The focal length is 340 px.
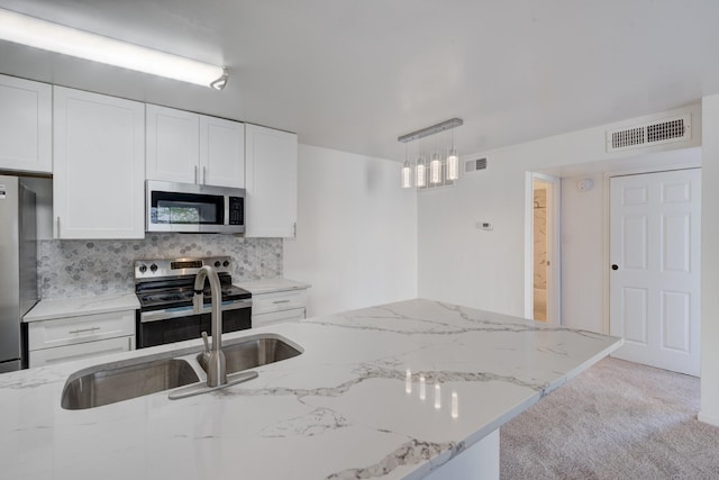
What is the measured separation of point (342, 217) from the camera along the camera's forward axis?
4.00m

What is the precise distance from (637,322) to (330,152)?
369 cm

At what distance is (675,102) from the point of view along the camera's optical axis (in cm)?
252

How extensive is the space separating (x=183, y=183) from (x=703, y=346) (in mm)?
3911

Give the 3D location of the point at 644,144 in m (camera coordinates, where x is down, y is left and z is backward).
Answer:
(-0.78, -2.32, -2.78)

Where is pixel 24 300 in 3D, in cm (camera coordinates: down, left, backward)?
(35, 192, -195)

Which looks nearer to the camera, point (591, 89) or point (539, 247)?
point (591, 89)

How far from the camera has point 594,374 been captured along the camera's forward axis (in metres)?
3.17

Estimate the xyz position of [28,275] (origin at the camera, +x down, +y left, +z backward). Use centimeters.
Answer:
(22, 201, -207)

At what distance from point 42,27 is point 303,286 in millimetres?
2253

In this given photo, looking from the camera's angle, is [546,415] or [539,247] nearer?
[546,415]

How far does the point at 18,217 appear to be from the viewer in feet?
6.07

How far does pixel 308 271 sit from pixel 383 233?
1.20 m

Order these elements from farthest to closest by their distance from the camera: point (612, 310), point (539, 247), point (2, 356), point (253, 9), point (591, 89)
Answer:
point (539, 247) → point (612, 310) → point (591, 89) → point (2, 356) → point (253, 9)

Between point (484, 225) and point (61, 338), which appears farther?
point (484, 225)

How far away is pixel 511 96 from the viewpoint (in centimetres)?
241

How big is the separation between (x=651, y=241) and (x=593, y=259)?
1.80ft

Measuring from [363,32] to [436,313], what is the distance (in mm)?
1481

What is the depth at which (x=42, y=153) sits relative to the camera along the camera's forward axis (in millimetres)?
2125

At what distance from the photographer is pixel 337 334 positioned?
149cm

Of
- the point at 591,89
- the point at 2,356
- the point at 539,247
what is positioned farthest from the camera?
the point at 539,247

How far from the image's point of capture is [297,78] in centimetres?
213

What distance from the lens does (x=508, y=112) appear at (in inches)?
107
